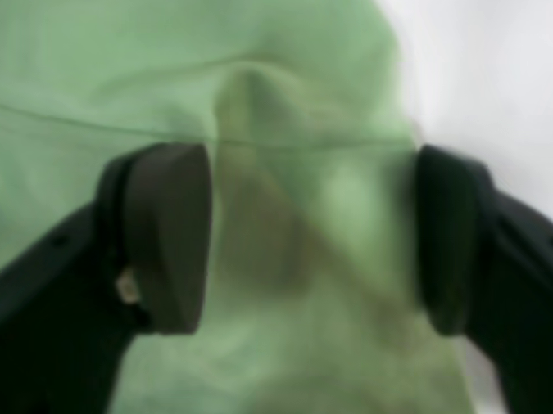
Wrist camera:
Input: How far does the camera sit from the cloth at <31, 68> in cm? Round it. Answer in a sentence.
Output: In this image, the depth of the cloth at <31, 68> is roughly 13 cm.
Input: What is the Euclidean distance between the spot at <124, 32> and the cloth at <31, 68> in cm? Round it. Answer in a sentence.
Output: The spot at <124, 32> and the cloth at <31, 68> sit about 3 cm from each other.
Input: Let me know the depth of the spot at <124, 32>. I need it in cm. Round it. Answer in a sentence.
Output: The distance from the camera to the spot at <124, 32> comes out to 12 cm.
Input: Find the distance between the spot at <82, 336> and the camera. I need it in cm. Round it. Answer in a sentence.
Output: The photo places the spot at <82, 336> at a depth of 8 cm.
